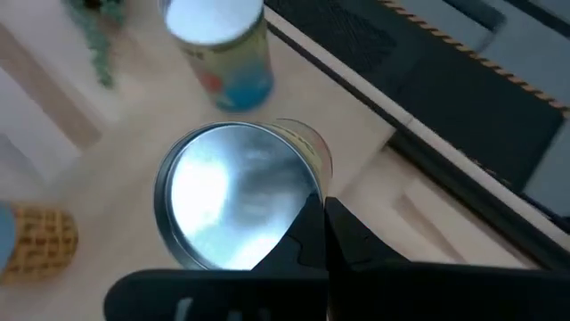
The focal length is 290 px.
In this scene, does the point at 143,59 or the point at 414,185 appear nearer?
the point at 414,185

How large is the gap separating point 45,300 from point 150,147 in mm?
145

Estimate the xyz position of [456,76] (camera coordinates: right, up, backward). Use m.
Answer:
(0.719, 0.365, -1.224)

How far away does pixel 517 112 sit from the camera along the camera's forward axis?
3.893ft

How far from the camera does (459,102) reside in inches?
46.73

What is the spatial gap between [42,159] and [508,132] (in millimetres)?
1446

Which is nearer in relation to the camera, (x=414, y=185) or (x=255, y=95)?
(x=255, y=95)

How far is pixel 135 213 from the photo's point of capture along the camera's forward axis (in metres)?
0.245

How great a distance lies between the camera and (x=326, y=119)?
0.874 ft

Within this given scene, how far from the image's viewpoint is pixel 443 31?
1357 millimetres

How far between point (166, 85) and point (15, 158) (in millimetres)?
191

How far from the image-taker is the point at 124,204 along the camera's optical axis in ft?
0.812

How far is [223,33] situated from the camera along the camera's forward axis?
7.02 inches

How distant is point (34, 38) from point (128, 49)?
0.119m

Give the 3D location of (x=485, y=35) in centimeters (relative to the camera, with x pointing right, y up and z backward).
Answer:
(93.4, 59.8, -135.0)

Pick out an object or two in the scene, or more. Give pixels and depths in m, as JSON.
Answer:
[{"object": "can", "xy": [237, 196], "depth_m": 0.130}]

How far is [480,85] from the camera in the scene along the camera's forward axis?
1.221 m

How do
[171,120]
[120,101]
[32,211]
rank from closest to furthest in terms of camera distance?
1. [32,211]
2. [171,120]
3. [120,101]
